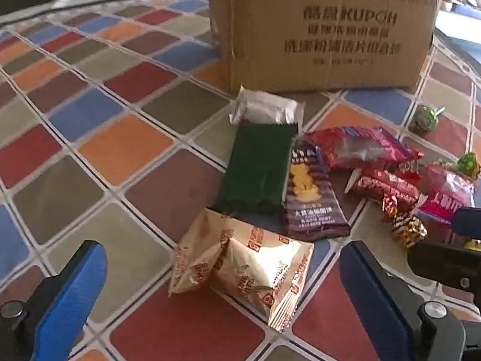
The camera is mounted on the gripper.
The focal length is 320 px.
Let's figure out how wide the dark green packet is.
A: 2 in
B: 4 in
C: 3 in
A
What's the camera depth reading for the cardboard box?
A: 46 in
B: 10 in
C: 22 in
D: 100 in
B
